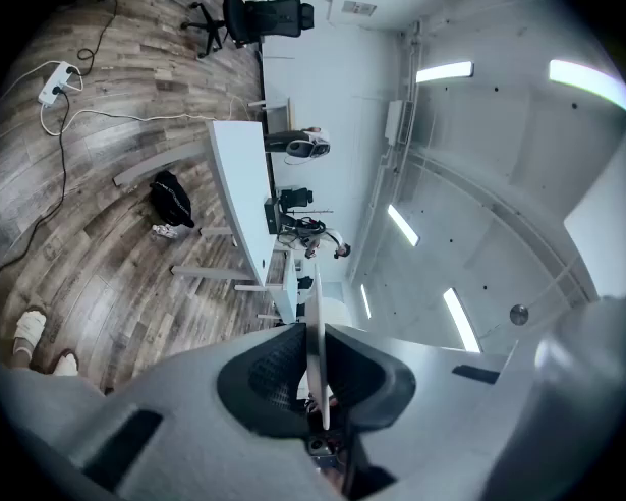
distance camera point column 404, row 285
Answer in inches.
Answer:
The camera is 158.4in from point column 404, row 285.
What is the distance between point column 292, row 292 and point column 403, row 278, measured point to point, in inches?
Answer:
Approximately 134.6in.
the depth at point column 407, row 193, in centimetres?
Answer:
Approximately 357.2cm.
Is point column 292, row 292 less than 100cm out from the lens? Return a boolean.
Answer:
false
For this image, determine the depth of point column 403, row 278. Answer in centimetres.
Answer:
408.3cm or so.
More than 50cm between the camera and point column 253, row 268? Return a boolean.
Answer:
true
